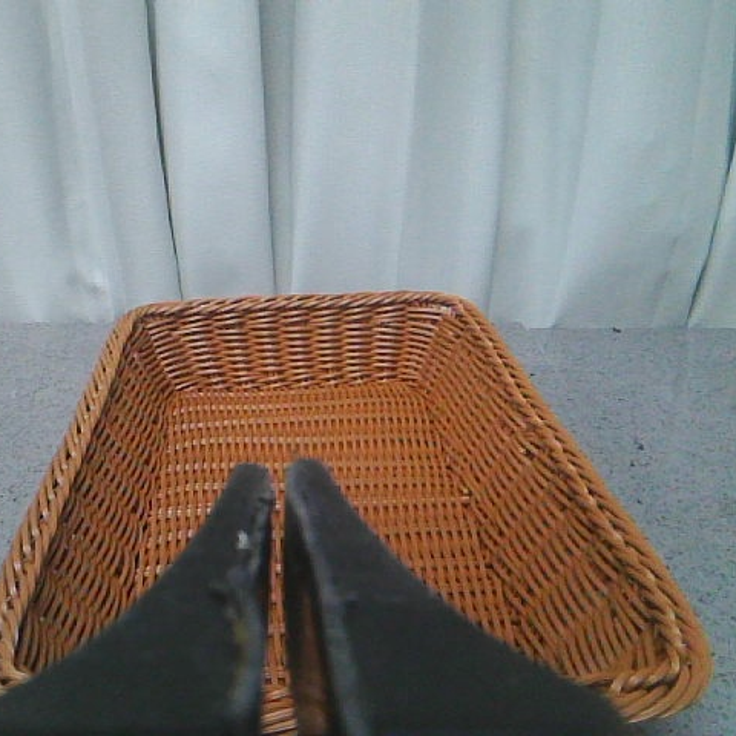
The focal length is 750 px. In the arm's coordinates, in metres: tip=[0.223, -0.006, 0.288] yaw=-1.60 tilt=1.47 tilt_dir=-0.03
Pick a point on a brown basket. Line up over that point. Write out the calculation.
Brown basket: at (75, 508)
Where the gripper would land: below the image
Error right in the image: about -0.081 m
Error up in the image: about 0.180 m
Image right, in the arm's axes = (cos(yaw), sin(yaw)) = (cos(-1.60), sin(-1.60)) = (-0.029, -1.000)
Image up, in the arm's axes = (-sin(yaw), cos(yaw)) = (1.000, -0.029)
Move = error right * image right + error up * image up = -0.081 * (-0.029, -1.000) + 0.180 * (1.000, -0.029) = (0.182, 0.076) m
Target = tip + move = (0.223, -0.006) + (0.182, 0.076) = (0.405, 0.070) m
Length of the move = sqrt(0.182^2 + 0.076^2) = 0.197 m
Lined up before the move (within 0.02 m)? 0.197 >= 0.02, so no
